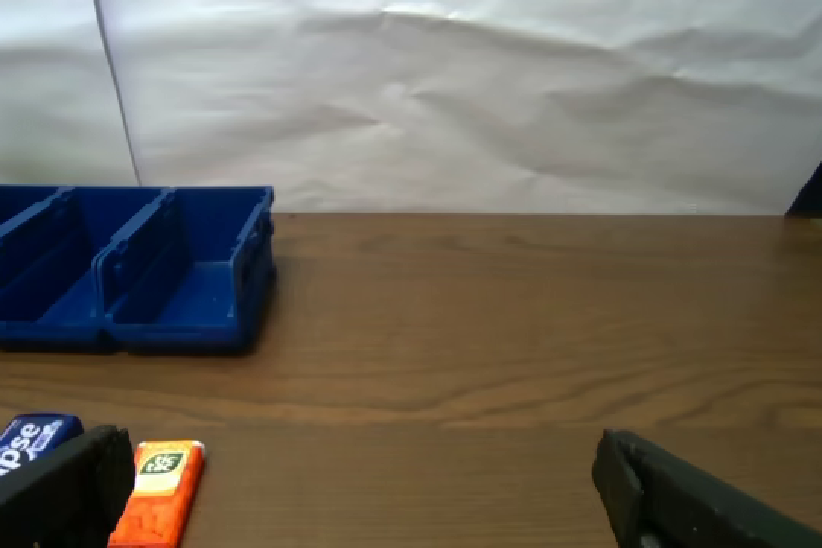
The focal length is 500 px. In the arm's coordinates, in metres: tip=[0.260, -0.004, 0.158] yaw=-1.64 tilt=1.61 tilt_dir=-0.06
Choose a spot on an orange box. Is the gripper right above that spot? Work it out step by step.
Orange box: pixel (159, 475)
Spot straight below the gripper: below the image
Offset right in the image ≈ -0.127 m
Offset up in the image ≈ 0.098 m
Image right, in the arm's axes = (cos(yaw), sin(yaw)) = (cos(-1.64), sin(-1.64)) = (-0.069, -0.998)
Image up, in the arm's axes = (-sin(yaw), cos(yaw)) = (0.998, -0.069)
Move = offset right × image right + offset up × image up = -0.127 × (-0.069, -0.998) + 0.098 × (0.998, -0.069) = (0.107, 0.120) m
Goal = tip + move = (0.260, -0.004) + (0.107, 0.120) = (0.367, 0.116) m
Distance to move = √(0.107² + 0.120²) = 0.161 m
Lined up (within 0.02 m)? 0.161 ≥ 0.02, so no
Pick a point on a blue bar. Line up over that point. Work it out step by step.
Blue bar: pixel (15, 454)
Spot straight below the gripper: below the image
Offset right in the image ≈ -0.191 m
Offset up in the image ≈ 0.087 m
Image right, in the arm's axes = (cos(yaw), sin(yaw)) = (cos(-1.64), sin(-1.64)) = (-0.069, -0.998)
Image up, in the arm's axes = (-sin(yaw), cos(yaw)) = (0.998, -0.069)
Move = offset right × image right + offset up × image up = -0.191 × (-0.069, -0.998) + 0.087 × (0.998, -0.069) = (0.100, 0.185) m
Goal = tip + move = (0.260, -0.004) + (0.100, 0.185) = (0.360, 0.181) m
Distance to move = √(0.100² + 0.185²) = 0.210 m
Lined up already (within 0.02 m)? 0.210 ≥ 0.02, so no
